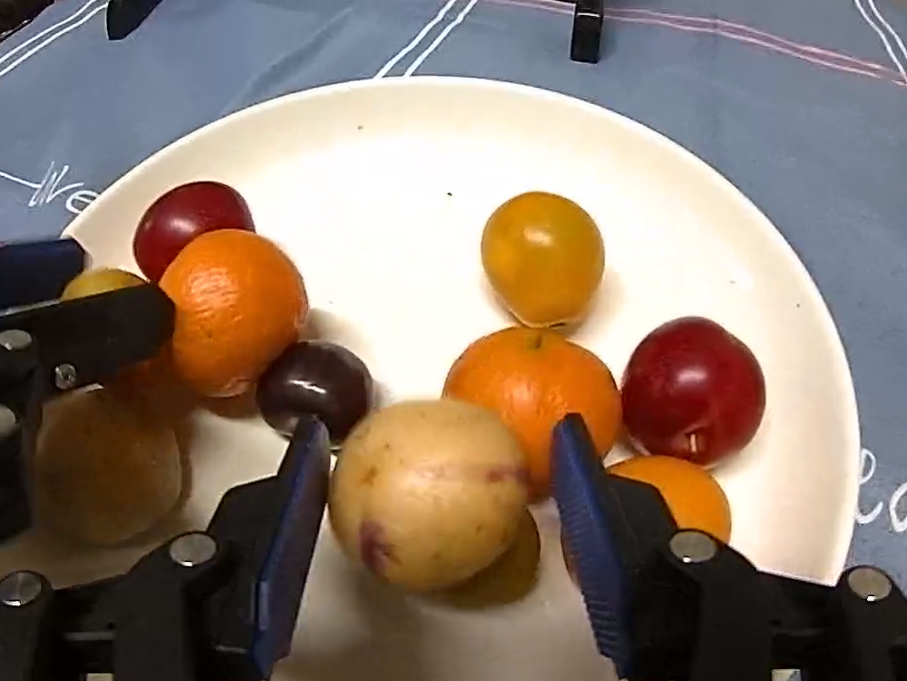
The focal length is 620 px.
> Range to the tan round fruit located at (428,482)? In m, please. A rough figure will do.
0.10
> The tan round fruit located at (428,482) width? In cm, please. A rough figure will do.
4
